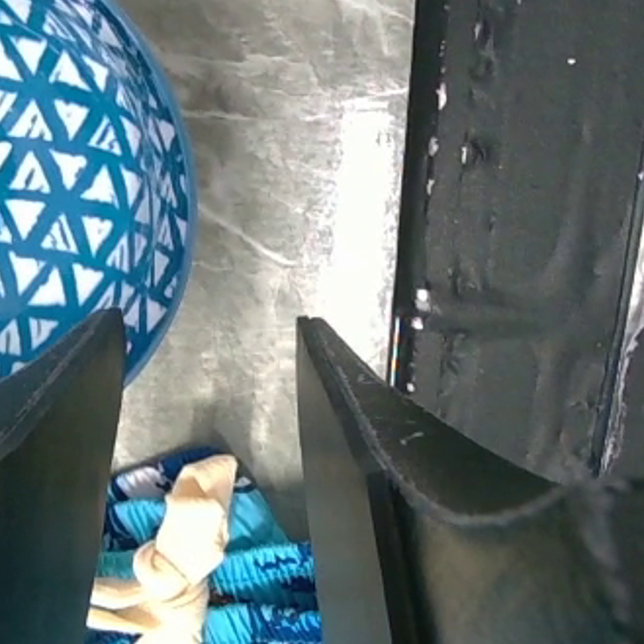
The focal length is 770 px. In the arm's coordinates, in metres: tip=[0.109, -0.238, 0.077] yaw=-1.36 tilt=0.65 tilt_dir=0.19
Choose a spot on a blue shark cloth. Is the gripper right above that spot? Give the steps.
Blue shark cloth: at (263, 631)
Going straight down, the gripper lands at: (216, 245)
Offset right in the image ≈ 0.014 m
Offset up in the image ≈ -0.106 m
Image right, in the arm's axes = (cos(yaw), sin(yaw)) = (cos(-1.36), sin(-1.36)) = (0.209, -0.978)
Image up, in the arm's axes = (-sin(yaw), cos(yaw)) = (0.978, 0.209)
Move = offset right · image right + offset up · image up = 0.014 · (0.209, -0.978) + (-0.106) · (0.978, 0.209) = (-0.101, -0.036) m
Goal = tip + move = (0.109, -0.238) + (-0.101, -0.036) = (0.008, -0.274) m
Distance to move = √((-0.101)² + (-0.036)²) = 0.107 m
Lined up (within 0.02 m)? 0.107 ≥ 0.02, so no
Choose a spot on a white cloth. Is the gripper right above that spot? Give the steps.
White cloth: at (161, 605)
Going straight down, the gripper lands at: (216, 245)
Offset right in the image ≈ -0.014 m
Offset up in the image ≈ -0.096 m
Image right, in the arm's axes = (cos(yaw), sin(yaw)) = (cos(-1.36), sin(-1.36)) = (0.209, -0.978)
Image up, in the arm's axes = (-sin(yaw), cos(yaw)) = (0.978, 0.209)
Move = offset right · image right + offset up · image up = -0.014 · (0.209, -0.978) + (-0.096) · (0.978, 0.209) = (-0.097, -0.006) m
Goal = tip + move = (0.109, -0.238) + (-0.097, -0.006) = (0.012, -0.244) m
Distance to move = √((-0.097)² + (-0.006)²) = 0.097 m
Lined up (within 0.02 m)? 0.097 ≥ 0.02, so no
